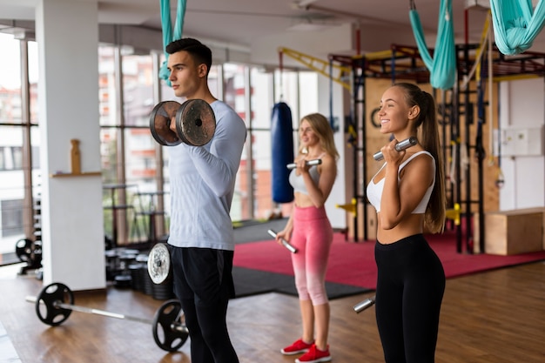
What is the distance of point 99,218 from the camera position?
19.6 ft

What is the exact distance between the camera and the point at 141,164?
10.2m

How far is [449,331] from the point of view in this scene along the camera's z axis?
436 centimetres

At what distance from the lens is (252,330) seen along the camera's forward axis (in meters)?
4.57

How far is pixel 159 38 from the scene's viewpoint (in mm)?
9664

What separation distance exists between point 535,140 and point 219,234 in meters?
9.03

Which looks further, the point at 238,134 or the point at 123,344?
the point at 123,344

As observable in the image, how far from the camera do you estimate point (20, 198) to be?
27.8 ft

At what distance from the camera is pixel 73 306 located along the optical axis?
15.5ft

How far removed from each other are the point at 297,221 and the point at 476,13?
5340mm

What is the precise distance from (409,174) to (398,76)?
296 inches

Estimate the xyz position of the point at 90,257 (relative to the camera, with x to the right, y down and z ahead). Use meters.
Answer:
(-1.57, 0.66, 5.92)

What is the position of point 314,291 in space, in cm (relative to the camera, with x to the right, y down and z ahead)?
(23, 60, 373)

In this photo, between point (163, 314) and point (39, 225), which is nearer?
point (163, 314)

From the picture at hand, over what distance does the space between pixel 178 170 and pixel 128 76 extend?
25.9 ft

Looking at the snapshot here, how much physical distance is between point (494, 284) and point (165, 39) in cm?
363

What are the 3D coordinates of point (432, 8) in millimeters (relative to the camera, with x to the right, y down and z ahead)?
(1822, -1976, 7809)

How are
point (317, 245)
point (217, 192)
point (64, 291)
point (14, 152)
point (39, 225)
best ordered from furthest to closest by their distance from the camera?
point (14, 152)
point (39, 225)
point (64, 291)
point (317, 245)
point (217, 192)

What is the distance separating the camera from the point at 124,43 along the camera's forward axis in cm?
926

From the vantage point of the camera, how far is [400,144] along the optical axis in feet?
7.23

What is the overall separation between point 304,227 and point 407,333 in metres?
1.58

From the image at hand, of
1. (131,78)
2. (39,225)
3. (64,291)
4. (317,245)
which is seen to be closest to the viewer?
(317,245)
